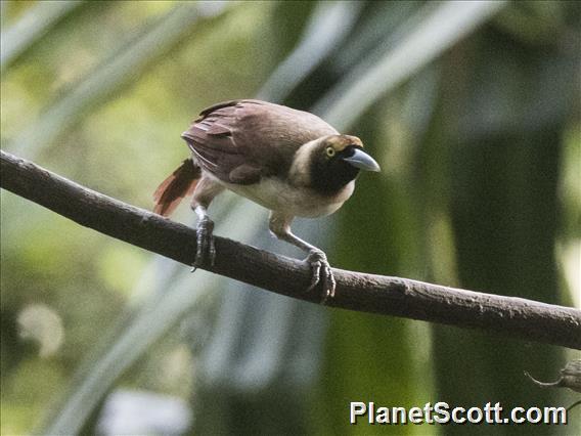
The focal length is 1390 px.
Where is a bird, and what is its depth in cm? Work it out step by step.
Location: (266, 173)
Edges: (182, 163), (378, 169)
Size in pixels = √((378 - 182)² + (169 - 163)²) = 196 px
Actual size ≈ 18.5 cm
Distance = focal length × actual size / size in pixels = 1390 × 18.5 / 196 = 131.2 cm
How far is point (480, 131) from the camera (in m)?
1.716
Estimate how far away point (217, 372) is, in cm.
133.2
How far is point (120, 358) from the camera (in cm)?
138.7
